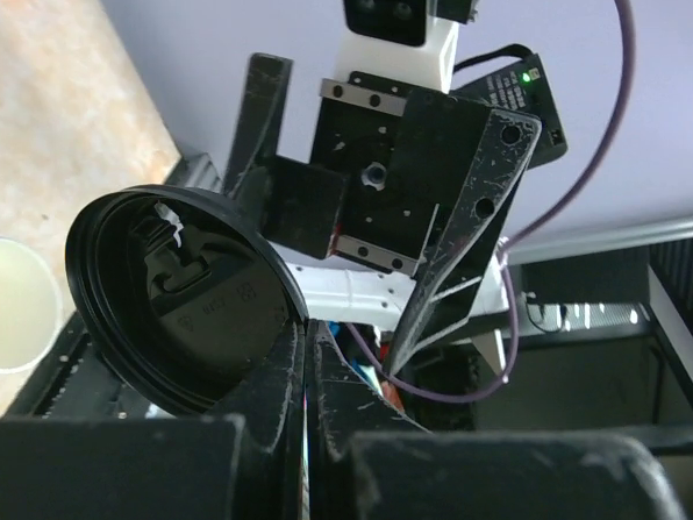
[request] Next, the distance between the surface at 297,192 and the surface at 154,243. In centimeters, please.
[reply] around 11.6 centimeters
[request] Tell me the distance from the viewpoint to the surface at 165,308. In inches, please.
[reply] around 7.1 inches
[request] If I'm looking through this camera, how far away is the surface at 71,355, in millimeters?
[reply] around 471 millimeters
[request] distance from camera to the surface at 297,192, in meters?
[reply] around 0.272 meters
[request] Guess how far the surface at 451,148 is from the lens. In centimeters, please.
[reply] around 24.3 centimeters
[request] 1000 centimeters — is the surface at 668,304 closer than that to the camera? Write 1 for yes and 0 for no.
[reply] 1
